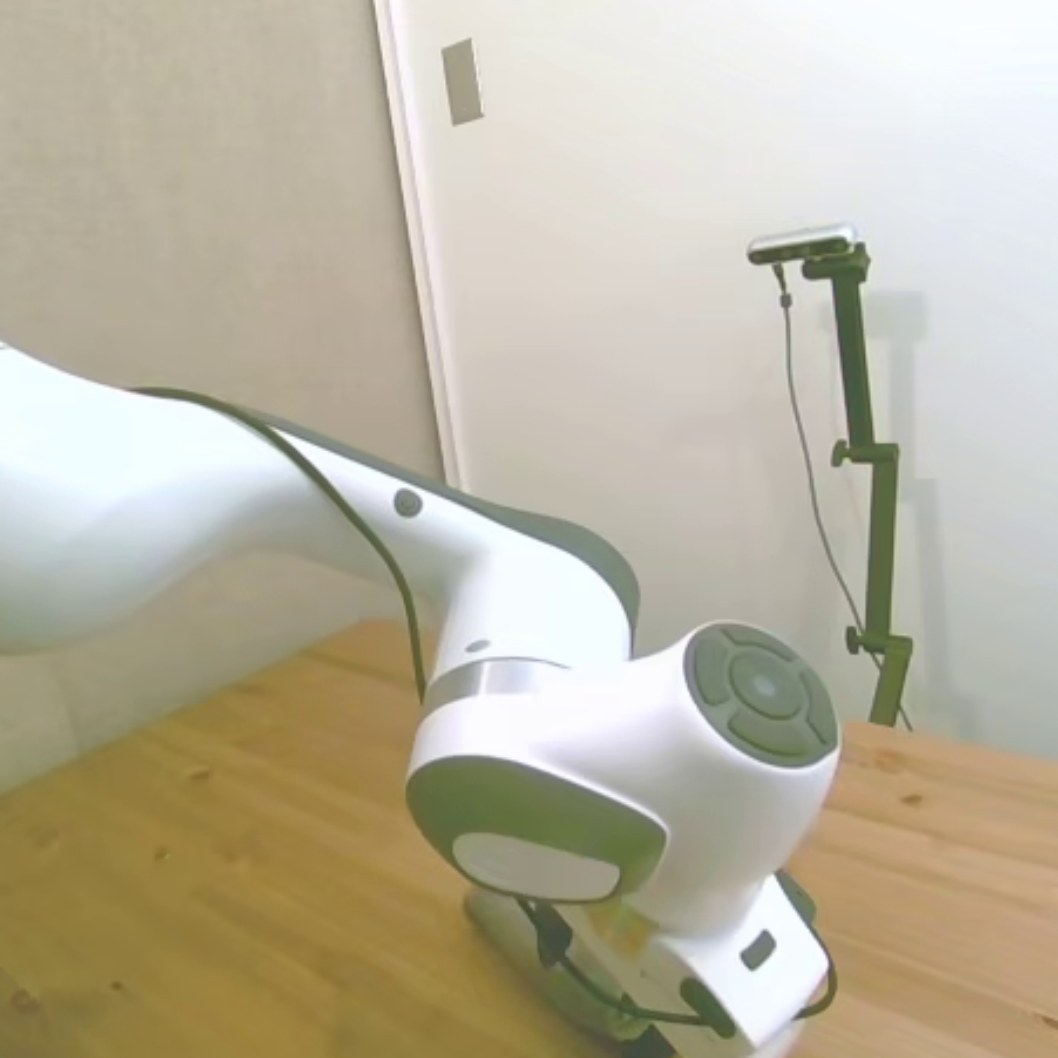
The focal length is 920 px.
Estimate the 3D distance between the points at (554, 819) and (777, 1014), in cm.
16.5
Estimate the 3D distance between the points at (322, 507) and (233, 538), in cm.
4.2
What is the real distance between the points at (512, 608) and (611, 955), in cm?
23.2
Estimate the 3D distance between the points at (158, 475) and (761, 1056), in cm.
37.8
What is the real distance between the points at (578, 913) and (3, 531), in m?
0.38
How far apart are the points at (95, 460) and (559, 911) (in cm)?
39.2
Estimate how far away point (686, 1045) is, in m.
0.49
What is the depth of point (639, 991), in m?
0.50
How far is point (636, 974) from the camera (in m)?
0.50
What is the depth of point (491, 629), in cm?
41.1
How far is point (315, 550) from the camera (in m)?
0.44
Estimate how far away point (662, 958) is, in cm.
43.0
